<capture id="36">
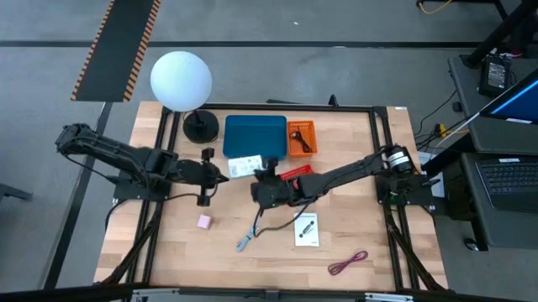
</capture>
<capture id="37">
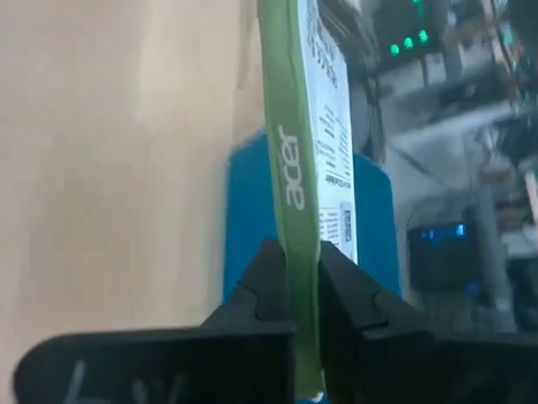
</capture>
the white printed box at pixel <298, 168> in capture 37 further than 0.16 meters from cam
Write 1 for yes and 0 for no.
0
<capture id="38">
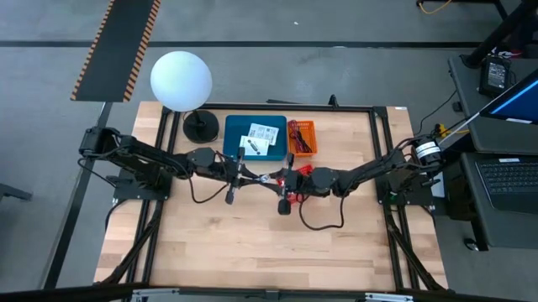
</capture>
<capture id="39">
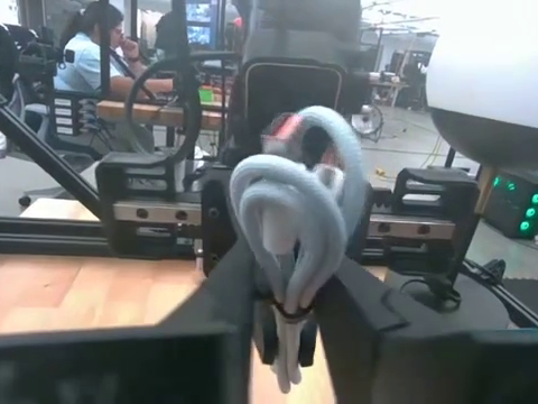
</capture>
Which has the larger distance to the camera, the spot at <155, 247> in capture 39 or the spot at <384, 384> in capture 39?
The spot at <155, 247> in capture 39.
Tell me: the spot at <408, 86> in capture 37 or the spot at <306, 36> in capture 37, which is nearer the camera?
The spot at <306, 36> in capture 37.
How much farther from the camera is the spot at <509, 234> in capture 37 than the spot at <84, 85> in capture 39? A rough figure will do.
1.2 meters.
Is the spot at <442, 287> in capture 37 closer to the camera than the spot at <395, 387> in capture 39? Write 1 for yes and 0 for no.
0
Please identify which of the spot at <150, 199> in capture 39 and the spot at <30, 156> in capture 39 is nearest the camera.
The spot at <150, 199> in capture 39.
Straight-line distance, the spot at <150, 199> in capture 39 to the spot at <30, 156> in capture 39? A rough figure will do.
0.3 meters.
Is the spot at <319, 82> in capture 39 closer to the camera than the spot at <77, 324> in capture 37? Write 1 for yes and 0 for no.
1
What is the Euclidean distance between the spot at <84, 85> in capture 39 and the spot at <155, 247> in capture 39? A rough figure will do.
1.7 meters.
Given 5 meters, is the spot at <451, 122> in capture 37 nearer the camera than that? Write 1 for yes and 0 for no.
1
